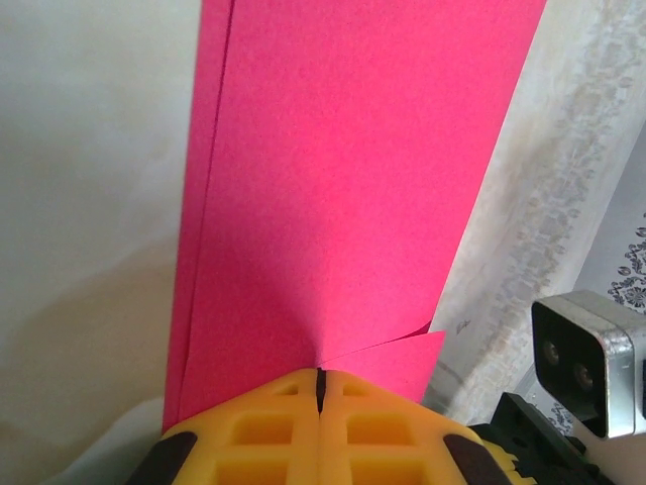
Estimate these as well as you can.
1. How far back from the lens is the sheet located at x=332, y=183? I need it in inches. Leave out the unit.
2.9
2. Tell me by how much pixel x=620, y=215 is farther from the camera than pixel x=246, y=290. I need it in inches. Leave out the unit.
18.1
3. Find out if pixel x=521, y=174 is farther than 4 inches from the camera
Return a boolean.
True
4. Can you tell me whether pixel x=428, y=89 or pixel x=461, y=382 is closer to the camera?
pixel x=428, y=89
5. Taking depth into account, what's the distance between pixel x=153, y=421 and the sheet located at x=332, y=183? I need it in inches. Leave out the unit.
2.0
